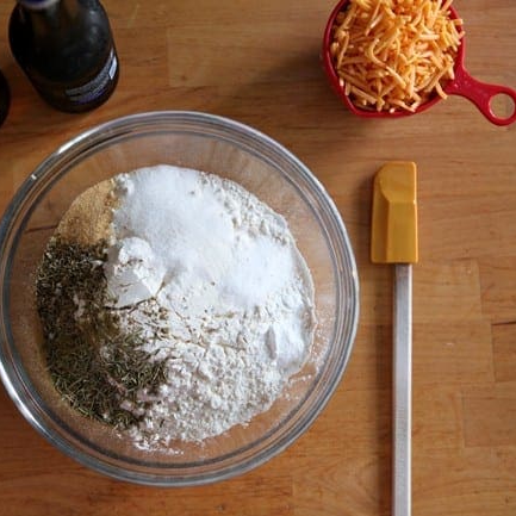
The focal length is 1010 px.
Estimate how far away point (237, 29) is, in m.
0.729
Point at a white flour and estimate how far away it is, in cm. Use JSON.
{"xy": [207, 297], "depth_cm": 66.8}
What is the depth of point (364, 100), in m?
0.687
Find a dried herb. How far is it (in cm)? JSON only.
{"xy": [91, 339], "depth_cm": 66.8}
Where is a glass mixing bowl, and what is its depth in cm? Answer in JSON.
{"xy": [199, 155], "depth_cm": 72.6}
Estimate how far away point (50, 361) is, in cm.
69.2
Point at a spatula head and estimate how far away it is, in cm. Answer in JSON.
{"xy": [395, 213], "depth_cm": 71.4}
